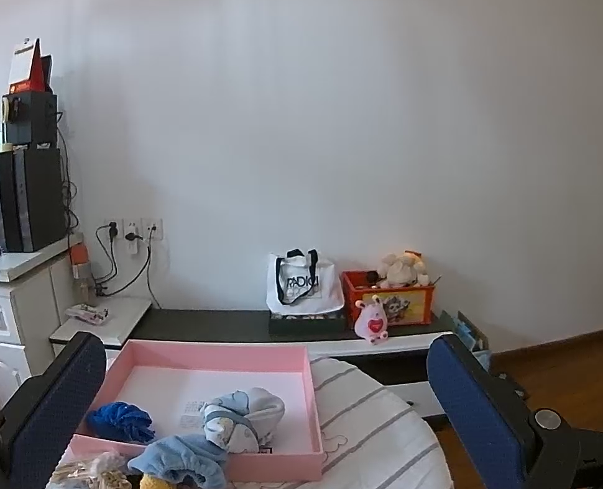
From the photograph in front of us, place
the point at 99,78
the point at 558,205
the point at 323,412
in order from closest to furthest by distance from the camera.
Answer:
the point at 323,412 → the point at 99,78 → the point at 558,205

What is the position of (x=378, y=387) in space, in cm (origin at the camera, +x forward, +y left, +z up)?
(54.3, -11.8, -21.5)

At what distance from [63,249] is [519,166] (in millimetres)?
2008

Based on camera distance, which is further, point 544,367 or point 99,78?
point 544,367

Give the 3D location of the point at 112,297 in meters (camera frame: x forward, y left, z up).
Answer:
(1.498, 0.807, -0.237)

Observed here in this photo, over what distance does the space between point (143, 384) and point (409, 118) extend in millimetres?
1378

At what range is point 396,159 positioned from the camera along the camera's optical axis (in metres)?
1.504

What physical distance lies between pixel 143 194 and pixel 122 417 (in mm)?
1203

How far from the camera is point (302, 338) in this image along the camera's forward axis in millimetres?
1346

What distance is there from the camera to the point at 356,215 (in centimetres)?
153.6

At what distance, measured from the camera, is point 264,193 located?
1479 millimetres

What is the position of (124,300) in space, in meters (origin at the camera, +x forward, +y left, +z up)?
(1.495, 0.747, -0.243)

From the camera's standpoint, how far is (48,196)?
4.011 ft

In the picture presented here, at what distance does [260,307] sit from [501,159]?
1.261 metres

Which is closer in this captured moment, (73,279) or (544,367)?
(73,279)

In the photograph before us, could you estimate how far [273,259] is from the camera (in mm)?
1482

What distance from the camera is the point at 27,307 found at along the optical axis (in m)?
1.018

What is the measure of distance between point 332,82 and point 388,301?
86.7 cm

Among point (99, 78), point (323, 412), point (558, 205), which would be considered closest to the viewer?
point (323, 412)

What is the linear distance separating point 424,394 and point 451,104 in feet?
3.856

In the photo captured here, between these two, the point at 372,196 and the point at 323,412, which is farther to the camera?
the point at 372,196

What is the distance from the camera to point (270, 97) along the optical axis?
4.595 feet

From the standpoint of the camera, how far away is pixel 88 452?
33.4cm
